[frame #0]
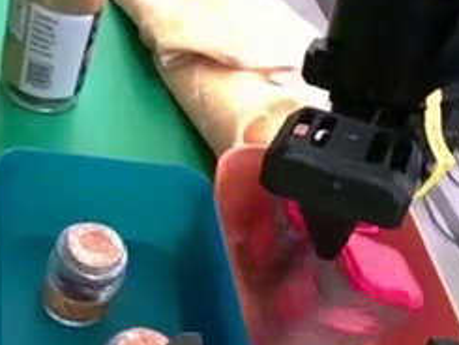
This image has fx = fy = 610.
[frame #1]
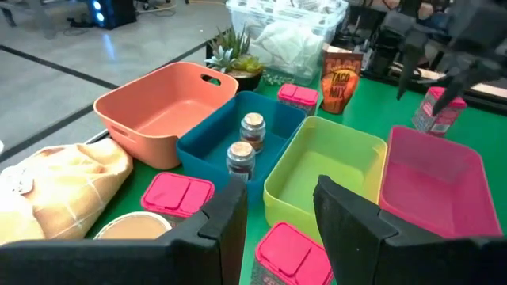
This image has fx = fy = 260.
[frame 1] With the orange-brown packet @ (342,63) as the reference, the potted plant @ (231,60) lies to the left in the picture.
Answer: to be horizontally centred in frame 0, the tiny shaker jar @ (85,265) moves right.
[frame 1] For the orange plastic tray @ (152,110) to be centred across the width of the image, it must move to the right.
